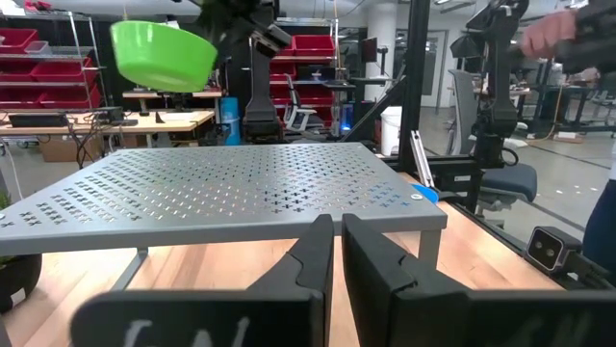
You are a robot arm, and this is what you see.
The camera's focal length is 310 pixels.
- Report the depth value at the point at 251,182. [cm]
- 27.9 cm
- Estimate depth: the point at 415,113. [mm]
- 759 mm
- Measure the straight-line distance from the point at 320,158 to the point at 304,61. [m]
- 3.635 m
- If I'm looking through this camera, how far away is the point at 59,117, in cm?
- 190.4 cm
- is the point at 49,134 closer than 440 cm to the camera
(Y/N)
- Y
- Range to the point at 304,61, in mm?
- 3723 mm
